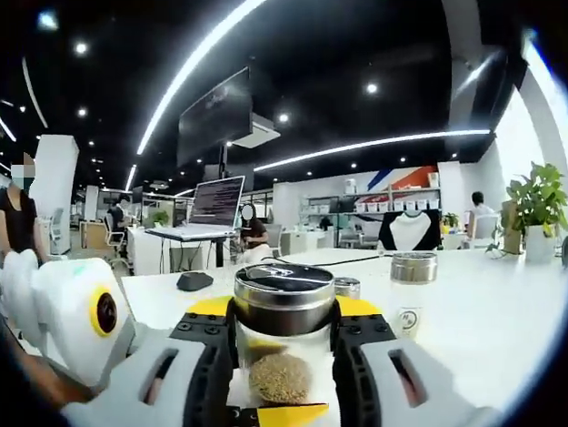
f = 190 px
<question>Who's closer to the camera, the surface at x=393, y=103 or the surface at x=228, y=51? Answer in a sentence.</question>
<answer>I'd say the surface at x=228, y=51.</answer>
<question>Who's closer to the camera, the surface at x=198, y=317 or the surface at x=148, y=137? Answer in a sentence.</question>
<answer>I'd say the surface at x=198, y=317.</answer>
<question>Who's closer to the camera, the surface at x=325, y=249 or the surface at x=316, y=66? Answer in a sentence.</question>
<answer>I'd say the surface at x=325, y=249.</answer>
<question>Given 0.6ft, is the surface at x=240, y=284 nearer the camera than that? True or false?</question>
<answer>True.</answer>
